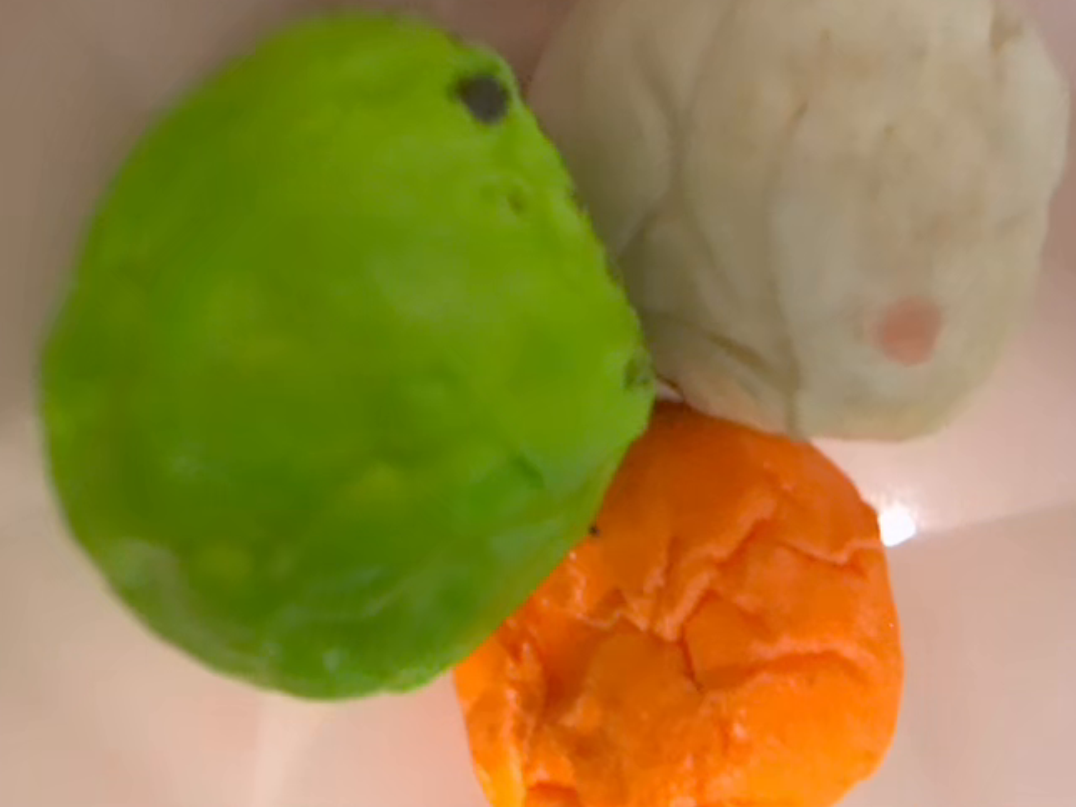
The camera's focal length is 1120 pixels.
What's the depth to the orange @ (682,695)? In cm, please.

Approx. 13.9 cm

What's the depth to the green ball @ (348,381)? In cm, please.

Approx. 9.9 cm

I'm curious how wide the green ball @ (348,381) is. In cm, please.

Approx. 5.9 cm

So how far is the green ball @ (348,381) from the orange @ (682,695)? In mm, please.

Approx. 66 mm

